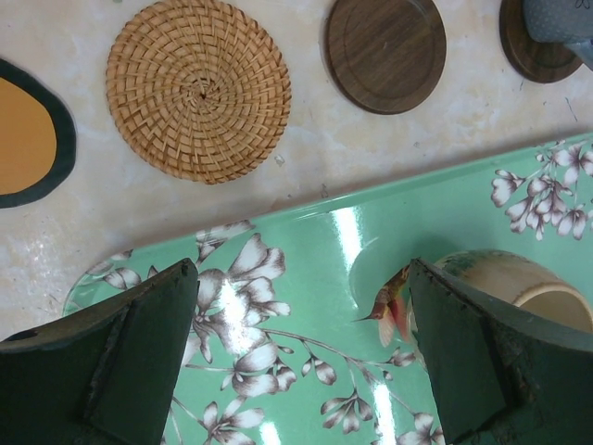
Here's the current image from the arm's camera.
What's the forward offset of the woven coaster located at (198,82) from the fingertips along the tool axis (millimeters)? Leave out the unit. 120
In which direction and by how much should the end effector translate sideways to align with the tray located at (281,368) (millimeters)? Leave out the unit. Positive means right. -15
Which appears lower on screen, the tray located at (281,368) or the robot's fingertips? the tray located at (281,368)
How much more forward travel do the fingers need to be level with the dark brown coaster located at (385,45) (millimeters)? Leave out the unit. 166
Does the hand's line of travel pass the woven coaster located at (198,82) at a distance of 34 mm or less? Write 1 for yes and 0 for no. 0
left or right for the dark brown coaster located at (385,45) right
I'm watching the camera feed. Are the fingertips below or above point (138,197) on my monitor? below
